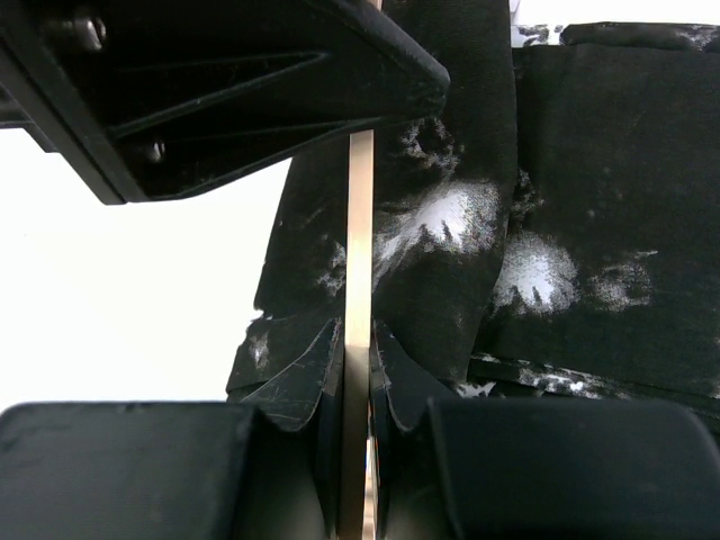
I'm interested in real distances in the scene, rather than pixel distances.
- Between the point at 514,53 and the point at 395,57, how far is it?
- 16.6 cm
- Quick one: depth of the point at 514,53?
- 23.5 cm
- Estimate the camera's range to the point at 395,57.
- 10.3 cm
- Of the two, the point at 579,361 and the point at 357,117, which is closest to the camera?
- the point at 357,117
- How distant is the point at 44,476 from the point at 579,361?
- 21.0 cm
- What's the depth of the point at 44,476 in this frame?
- 3.1 cm
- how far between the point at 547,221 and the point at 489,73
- 7.5 cm
